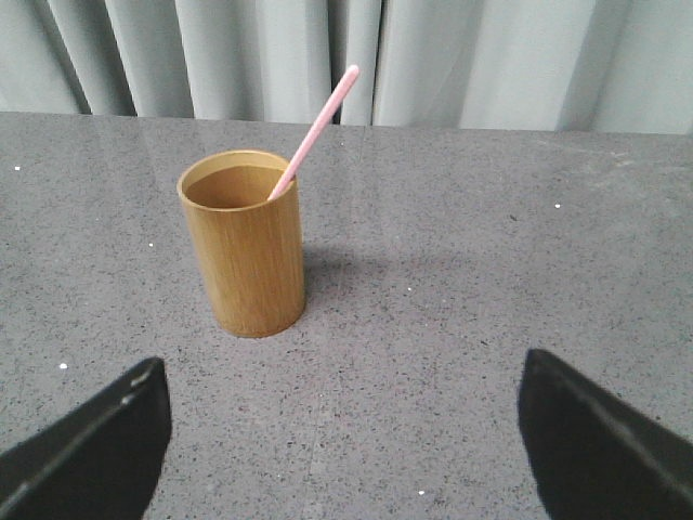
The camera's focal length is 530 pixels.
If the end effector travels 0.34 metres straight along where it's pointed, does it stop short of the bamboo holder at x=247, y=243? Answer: nope
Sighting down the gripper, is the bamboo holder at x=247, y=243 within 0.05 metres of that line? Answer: nope
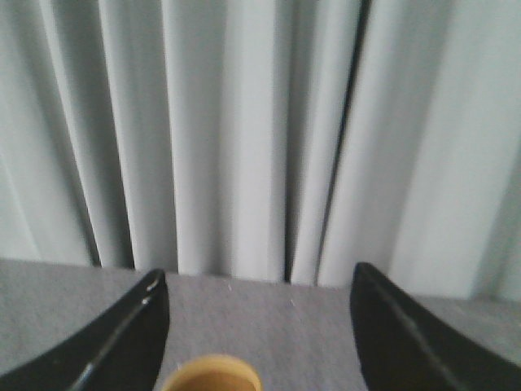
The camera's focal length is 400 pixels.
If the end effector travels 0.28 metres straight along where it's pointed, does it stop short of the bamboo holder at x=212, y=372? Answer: nope
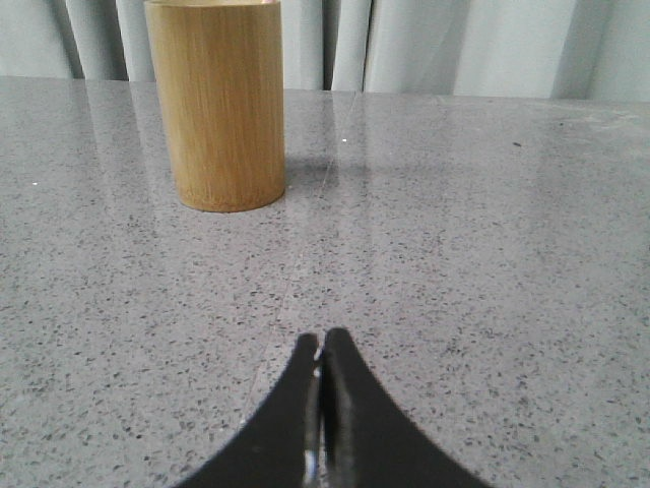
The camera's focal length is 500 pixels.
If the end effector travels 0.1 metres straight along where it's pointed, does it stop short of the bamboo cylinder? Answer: yep
